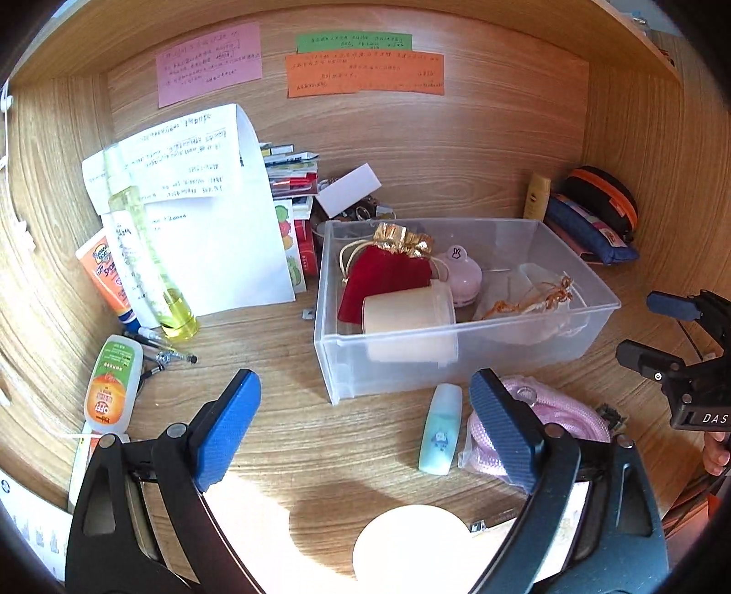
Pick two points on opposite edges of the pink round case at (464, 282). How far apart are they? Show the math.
Physical span ≈ 6.0 cm
Opposite edges: (448, 248), (474, 301)
Span in pixels = √((474 − 448)² + (301 − 248)²) = 59 px
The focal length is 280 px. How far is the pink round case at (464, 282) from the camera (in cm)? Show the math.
Distance from the camera = focal length × physical span ÷ span in pixels = 280 × 6.0 ÷ 59 = 28.5 cm
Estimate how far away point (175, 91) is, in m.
0.223
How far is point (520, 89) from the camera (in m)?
0.301
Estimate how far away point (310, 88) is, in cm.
27.5
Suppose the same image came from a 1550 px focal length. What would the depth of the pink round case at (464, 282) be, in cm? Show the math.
Distance from the camera = focal length × physical span ÷ span in pixels = 1550 × 6.0 ÷ 59 = 157.6 cm
